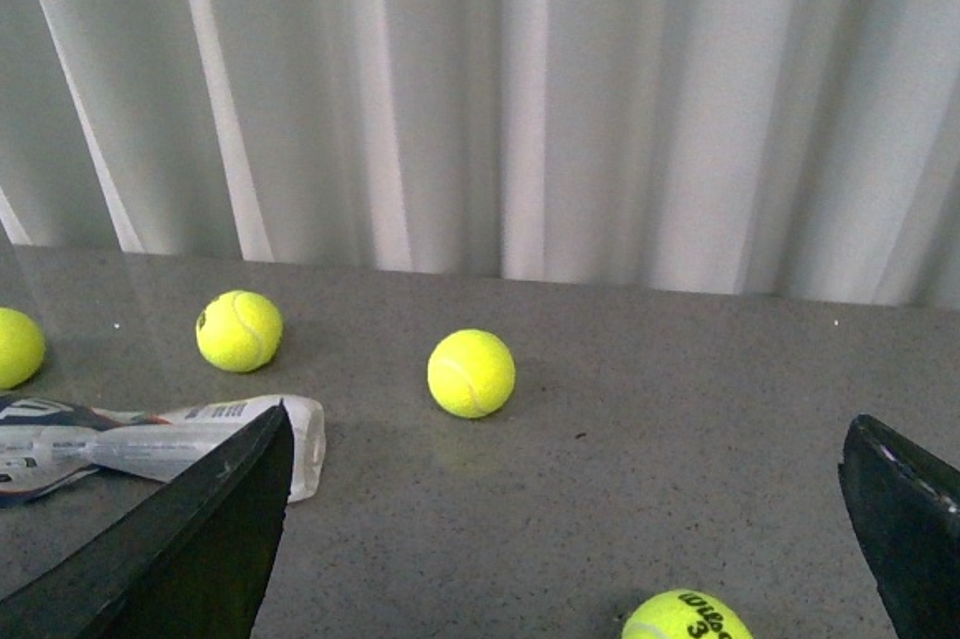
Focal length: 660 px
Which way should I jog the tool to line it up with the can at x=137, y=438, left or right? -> left
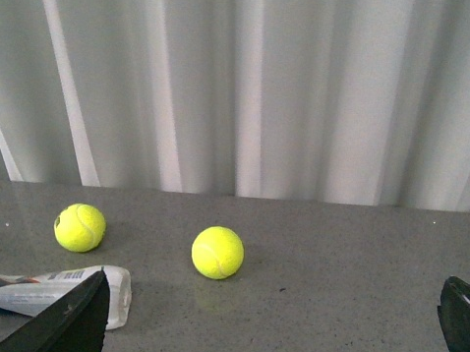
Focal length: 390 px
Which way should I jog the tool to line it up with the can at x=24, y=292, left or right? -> left
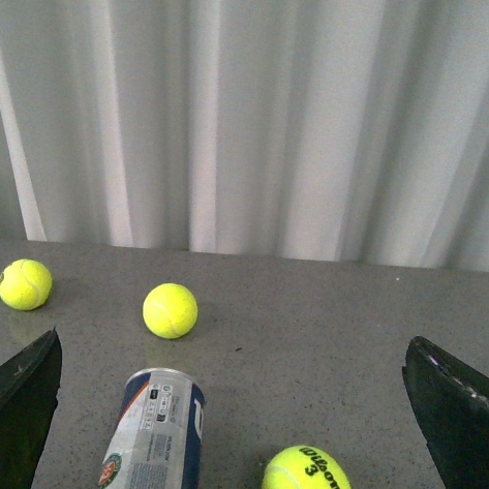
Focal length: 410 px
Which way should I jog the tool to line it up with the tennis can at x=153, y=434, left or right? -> left
